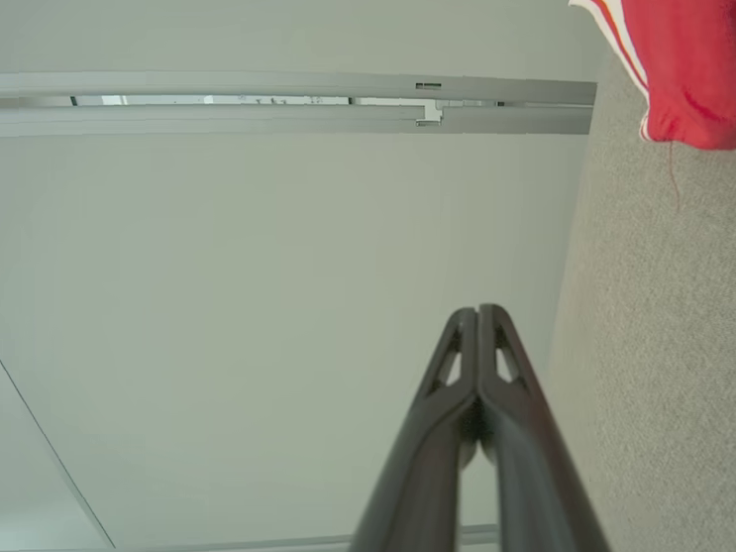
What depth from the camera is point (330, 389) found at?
0.787 m

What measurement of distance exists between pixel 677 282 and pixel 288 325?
1.924ft

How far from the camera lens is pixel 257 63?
1.935 ft

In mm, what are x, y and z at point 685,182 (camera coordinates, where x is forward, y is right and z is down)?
(219, 157, -47)

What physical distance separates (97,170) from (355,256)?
0.329 m

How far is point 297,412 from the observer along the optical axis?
2.664 feet

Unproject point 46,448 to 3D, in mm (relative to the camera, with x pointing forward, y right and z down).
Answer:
(904, -532, 289)

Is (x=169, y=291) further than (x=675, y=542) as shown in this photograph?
Yes

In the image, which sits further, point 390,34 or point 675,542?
point 390,34

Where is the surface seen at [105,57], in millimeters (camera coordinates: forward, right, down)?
(606, -293, -247)

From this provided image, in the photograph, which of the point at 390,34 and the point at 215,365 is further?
the point at 215,365

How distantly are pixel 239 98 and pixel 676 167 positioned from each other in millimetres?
517

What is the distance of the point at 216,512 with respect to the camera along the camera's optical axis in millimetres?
949

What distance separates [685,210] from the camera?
21.8cm

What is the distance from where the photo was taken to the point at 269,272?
710 mm

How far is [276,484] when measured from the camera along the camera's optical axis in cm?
89.7

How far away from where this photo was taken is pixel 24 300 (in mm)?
755

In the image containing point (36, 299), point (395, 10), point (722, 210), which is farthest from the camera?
point (36, 299)

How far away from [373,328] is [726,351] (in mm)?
583

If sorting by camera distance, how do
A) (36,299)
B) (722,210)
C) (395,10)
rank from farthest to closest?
(36,299), (395,10), (722,210)

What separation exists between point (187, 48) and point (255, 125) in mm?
105

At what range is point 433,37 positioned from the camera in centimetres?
55.7

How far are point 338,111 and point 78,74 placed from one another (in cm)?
29.4
